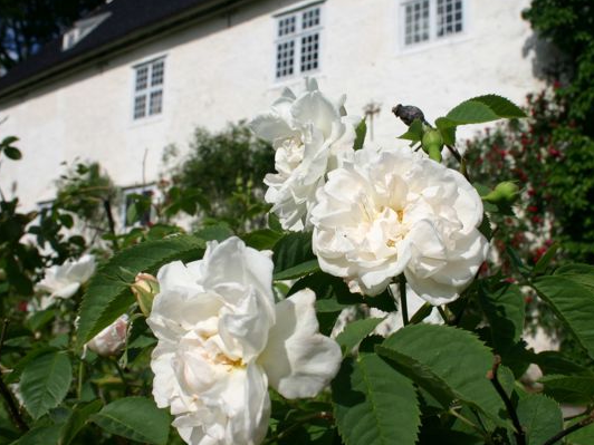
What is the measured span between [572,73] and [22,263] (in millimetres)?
7189

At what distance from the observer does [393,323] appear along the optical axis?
709 centimetres

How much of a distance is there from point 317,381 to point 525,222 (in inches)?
297

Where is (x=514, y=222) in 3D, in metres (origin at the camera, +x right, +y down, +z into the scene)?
(2.93, 0.00, 7.87)

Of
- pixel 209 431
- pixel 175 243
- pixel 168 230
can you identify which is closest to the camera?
pixel 209 431

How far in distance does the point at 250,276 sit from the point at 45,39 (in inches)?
1194

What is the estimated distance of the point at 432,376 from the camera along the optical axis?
0.61 meters

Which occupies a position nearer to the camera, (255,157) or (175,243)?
(175,243)

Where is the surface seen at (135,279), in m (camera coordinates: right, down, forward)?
(-0.21, 0.07, 0.80)

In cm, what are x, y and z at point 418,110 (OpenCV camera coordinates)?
(20, -18, 95)

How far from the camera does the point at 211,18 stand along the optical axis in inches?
477

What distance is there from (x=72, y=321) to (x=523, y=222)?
6.63m

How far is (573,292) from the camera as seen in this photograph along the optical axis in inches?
31.4

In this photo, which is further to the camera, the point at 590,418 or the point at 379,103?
the point at 379,103

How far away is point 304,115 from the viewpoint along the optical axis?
88 cm

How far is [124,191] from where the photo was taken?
1326 centimetres

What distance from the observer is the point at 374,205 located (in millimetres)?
754

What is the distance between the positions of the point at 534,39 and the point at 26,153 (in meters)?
13.4

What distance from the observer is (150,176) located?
12.8 m

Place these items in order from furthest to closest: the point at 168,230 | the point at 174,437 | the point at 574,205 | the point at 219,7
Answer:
the point at 219,7
the point at 574,205
the point at 174,437
the point at 168,230

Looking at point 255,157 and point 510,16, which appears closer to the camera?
point 510,16

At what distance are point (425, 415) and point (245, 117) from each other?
1070cm

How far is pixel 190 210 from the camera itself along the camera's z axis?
2.06 meters
